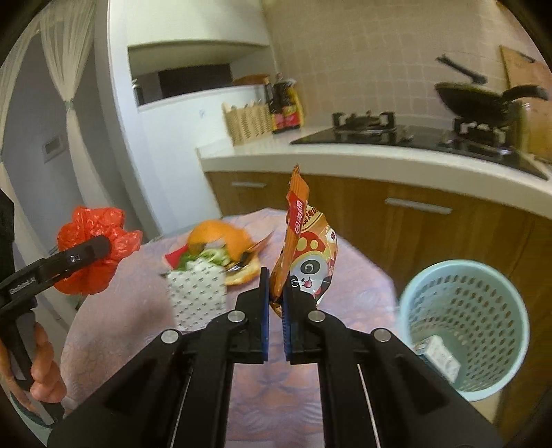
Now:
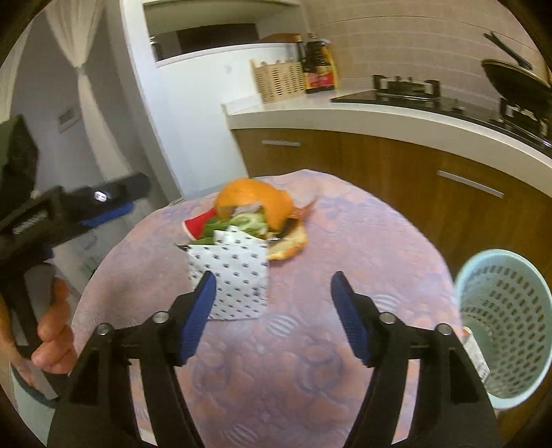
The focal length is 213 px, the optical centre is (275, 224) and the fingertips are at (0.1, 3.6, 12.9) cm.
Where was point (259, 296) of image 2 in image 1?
[221, 310]
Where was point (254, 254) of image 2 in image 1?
[215, 277]
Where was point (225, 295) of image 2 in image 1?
[195, 309]
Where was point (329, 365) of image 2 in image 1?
[279, 362]
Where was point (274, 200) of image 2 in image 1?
[234, 237]
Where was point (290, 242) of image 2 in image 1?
[247, 270]
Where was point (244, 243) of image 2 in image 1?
[208, 270]
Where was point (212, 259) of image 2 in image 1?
[185, 282]
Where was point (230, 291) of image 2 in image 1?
[199, 306]
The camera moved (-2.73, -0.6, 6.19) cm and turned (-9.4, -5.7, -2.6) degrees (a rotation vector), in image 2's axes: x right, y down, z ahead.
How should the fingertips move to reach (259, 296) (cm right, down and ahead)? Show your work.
Same point in image 1: (221, 310)
Lens distortion: too large to triangulate
Estimated depth ≈ 18.2 cm
Right of the camera ≈ -1.4 cm
Down from the camera ≈ 6.4 cm
Offset = (right, down, depth) - fingertips = (-1.4, 6.4, 18.2) - (0.1, 3.6, 12.9) = (-1.5, 2.8, 5.3) cm
Between the fingers? no
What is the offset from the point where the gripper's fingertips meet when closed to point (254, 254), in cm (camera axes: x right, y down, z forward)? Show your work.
Same point in image 1: (215, 277)
Lens distortion: too large to triangulate
Estimated depth ≈ 16.8 cm
Right of the camera = (x - centre x) · depth / focal length = (254 - 275) · 16.8 / 213 = -1.7 cm
Down from the camera = (y - centre y) · depth / focal length = (254 - 224) · 16.8 / 213 = 2.4 cm
Offset = (right, down, depth) - fingertips = (-1.7, 2.4, 16.8) - (0.1, 3.6, 12.9) = (-1.8, -1.2, 3.9) cm
Between the fingers? no
